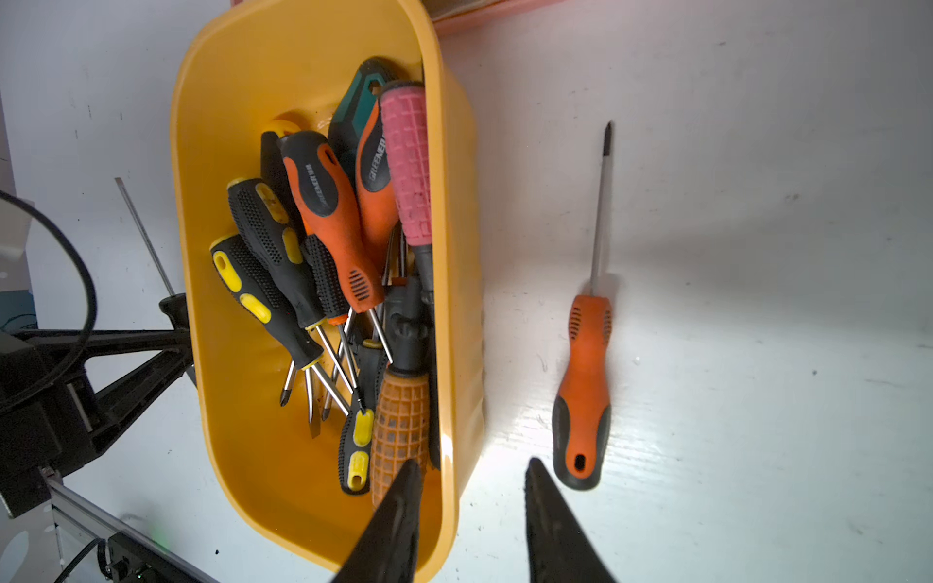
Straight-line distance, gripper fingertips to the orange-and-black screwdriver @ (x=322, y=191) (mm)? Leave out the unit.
127
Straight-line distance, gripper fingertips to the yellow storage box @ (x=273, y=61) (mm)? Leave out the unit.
212
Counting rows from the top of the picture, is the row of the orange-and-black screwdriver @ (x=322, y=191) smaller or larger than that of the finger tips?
smaller
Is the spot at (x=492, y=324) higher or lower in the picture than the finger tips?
higher
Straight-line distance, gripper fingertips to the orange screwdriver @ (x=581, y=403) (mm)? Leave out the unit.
70
